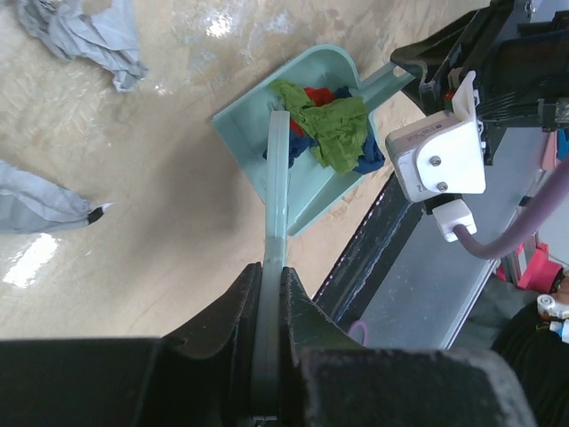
Compute the depth of the spot at pixel 428,65 in camera coordinates. Give it in inches. Leave out the unit.
10
So how far away from us is the spot at pixel 440,240 in this picture, in inches? Leave out the unit.
23
Can you tell how far the spot at pixel 440,237 is from the camera, in inches? Leave out the unit.
23
Given the spot at pixel 527,181 and the spot at pixel 533,207, return the one closer to the camera.
spot at pixel 533,207
What is the distance between the spot at pixel 106,194 and the spot at pixel 428,65, measured point to point, in inches? Leave out the unit.
9
how far between the spot at pixel 193,40 and the spot at pixel 527,181
Give it in inches. Leave out the unit.
34
From where this photo was taken, how far away is the spot at pixel 106,194, in inches? Leave out the unit.
9
